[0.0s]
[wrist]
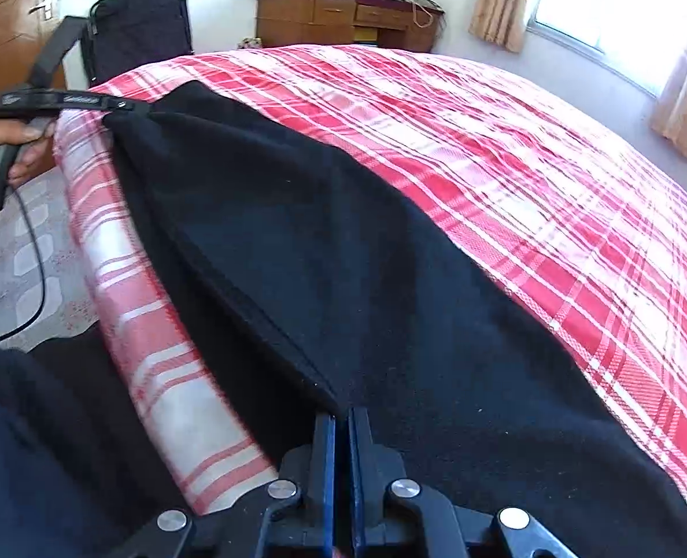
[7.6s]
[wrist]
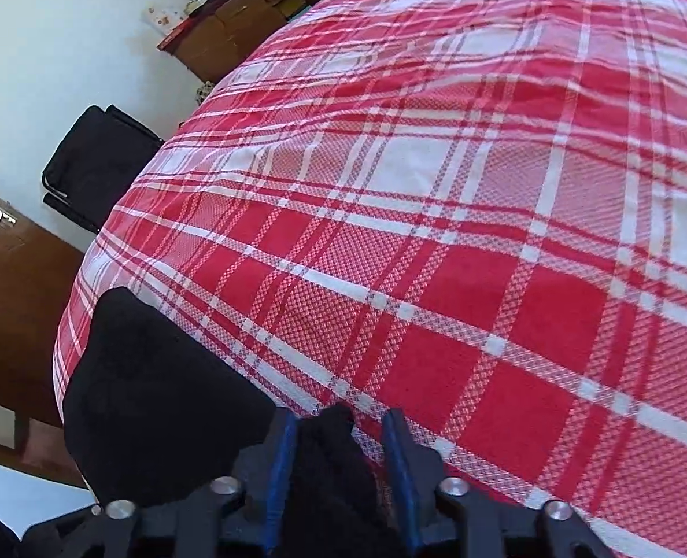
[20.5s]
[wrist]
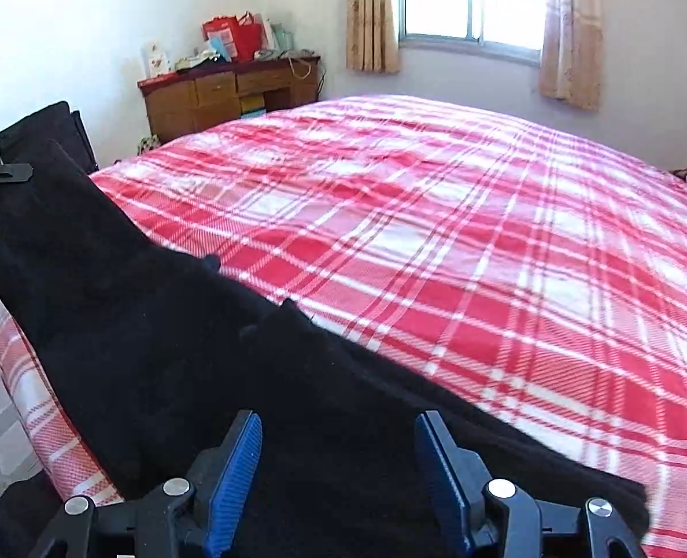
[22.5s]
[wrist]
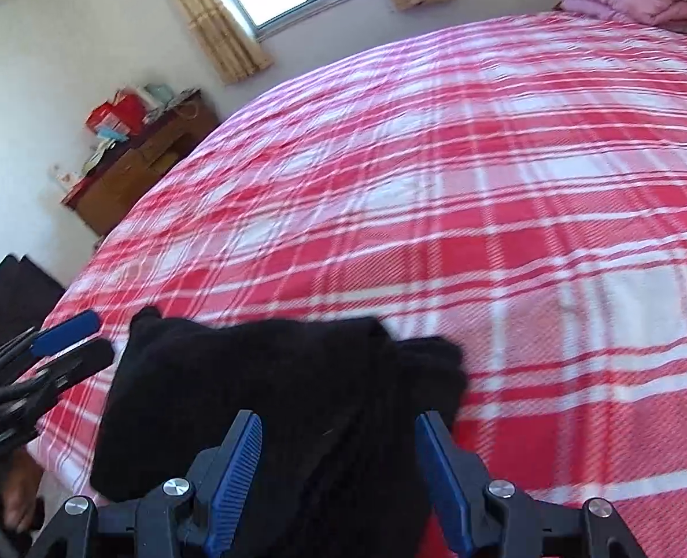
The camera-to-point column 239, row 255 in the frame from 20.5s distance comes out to 0.316 meters.
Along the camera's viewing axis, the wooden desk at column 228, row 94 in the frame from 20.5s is 1.820 meters out.
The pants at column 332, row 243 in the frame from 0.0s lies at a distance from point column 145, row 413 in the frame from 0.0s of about 0.147 meters.
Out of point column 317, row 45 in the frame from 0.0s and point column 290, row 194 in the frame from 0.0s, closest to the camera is point column 290, row 194 in the frame from 0.0s.
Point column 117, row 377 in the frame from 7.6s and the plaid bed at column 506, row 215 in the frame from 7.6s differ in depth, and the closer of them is the plaid bed at column 506, row 215 in the frame from 7.6s.
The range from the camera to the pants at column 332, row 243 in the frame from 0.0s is 0.211 meters.
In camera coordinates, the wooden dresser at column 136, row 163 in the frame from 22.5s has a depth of 1.830 meters.
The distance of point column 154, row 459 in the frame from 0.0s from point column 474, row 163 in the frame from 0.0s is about 0.398 meters.
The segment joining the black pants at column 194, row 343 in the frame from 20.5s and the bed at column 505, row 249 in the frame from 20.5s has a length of 0.288 meters.
